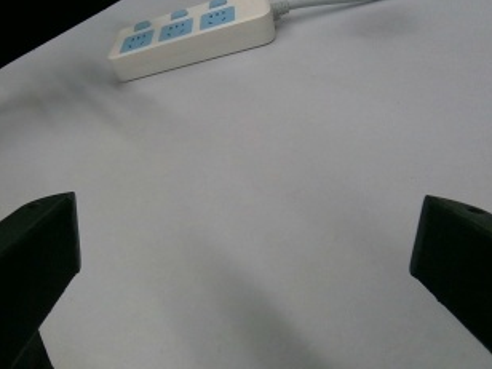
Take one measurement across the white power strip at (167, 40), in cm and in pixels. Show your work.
Real span ≈ 16.1 cm
Edge pixels: (108, 57), (272, 13)
Span in the image = √((272 - 108)² + (57 - 13)²) = 170 px
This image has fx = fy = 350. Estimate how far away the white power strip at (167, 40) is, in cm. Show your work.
Depth = focal length · real span / span in the image = 350 · 16.1 / 170 = 33.1 cm
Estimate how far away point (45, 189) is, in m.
0.284
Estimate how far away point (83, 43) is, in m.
0.471
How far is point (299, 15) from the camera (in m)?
0.342
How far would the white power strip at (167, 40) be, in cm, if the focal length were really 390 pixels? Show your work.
Depth = focal length · real span / span in the image = 390 · 16.1 / 170 = 36.9 cm
